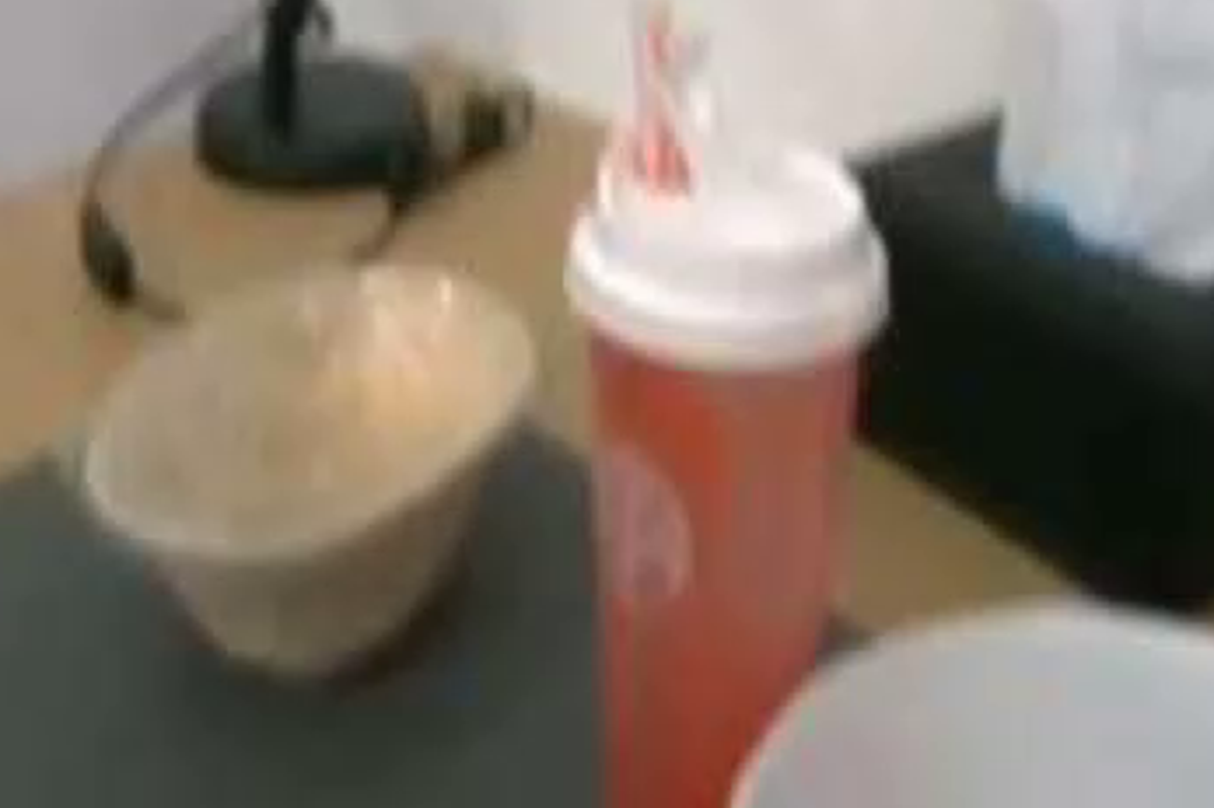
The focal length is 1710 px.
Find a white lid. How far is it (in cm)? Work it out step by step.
Location: (753, 267)
Edges: (568, 265), (882, 258)
Size in pixels = √((882 - 568)² + (265 - 258)²) = 314 px
Actual size ≈ 8.5 cm
Distance = focal length · actual size / size in pixels = 1710 · 8.5 / 314 = 46.3 cm
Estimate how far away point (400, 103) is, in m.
1.042
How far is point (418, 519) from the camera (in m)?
0.613
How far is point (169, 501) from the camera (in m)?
0.654
